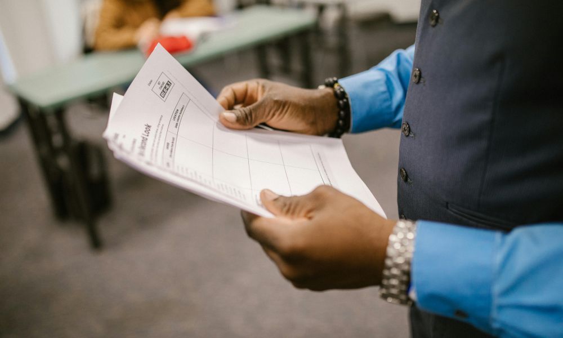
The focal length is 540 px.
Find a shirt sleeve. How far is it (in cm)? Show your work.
Pixel: (380, 92)
Endpoints: (354, 131), (411, 45)
Apparent size = √((411 - 354)² + (131 - 45)²) = 103 px
True size ≈ 12.1 cm
Depth = focal length × true size / apparent size = 540 × 12.1 / 103 = 63.4 cm
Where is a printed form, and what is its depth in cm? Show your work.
Pixel: (216, 151)
Endpoints: (112, 106), (383, 212)
Apparent size = √((383 - 112)² + (212 - 106)²) = 291 px
True size ≈ 26.6 cm
Depth = focal length × true size / apparent size = 540 × 26.6 / 291 = 49.4 cm
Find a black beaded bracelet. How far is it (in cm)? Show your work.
Pixel: (342, 107)
Endpoints: (335, 77), (342, 135)
Apparent size = √((342 - 335)² + (135 - 77)²) = 58 px
True size ≈ 6.8 cm
Depth = focal length × true size / apparent size = 540 × 6.8 / 58 = 63.3 cm
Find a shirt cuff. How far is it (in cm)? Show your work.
Pixel: (454, 271)
Endpoints: (433, 222), (482, 329)
Apparent size = √((482 - 433)² + (329 - 222)²) = 118 px
True size ≈ 9.0 cm
Depth = focal length × true size / apparent size = 540 × 9.0 / 118 = 41.2 cm
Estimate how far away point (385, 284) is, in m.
0.429
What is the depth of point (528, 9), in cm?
42.1
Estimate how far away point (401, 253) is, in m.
0.423
